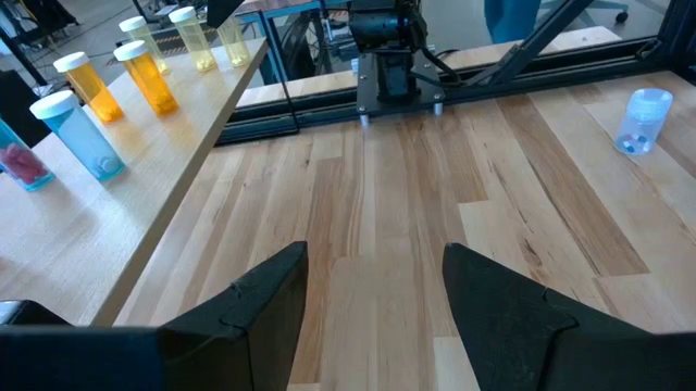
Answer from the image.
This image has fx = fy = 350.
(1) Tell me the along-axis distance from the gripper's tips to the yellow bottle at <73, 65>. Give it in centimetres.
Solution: 23.3 cm
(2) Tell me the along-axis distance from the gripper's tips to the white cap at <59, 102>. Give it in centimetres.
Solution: 13.7 cm
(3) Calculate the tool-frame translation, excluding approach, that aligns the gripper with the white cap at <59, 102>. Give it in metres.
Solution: Left: 0.200 m, up: 0.037 m
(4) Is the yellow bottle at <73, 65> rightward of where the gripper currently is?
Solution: Nope
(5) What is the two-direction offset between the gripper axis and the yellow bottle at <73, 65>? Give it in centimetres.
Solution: Left: 25.6 cm, up: 6.1 cm
